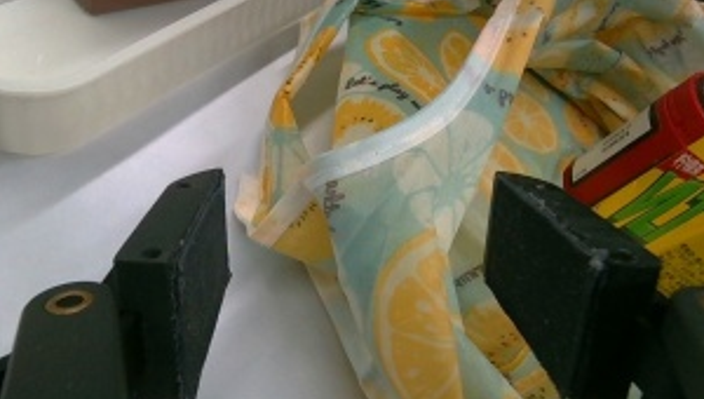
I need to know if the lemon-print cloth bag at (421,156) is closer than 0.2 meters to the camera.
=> yes
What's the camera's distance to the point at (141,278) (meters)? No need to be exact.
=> Roughly 0.07 meters from the viewpoint.
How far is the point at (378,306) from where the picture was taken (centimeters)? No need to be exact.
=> Around 12 centimeters.
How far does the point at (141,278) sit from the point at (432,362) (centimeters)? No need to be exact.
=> Looks like 7 centimeters.
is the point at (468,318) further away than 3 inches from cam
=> yes
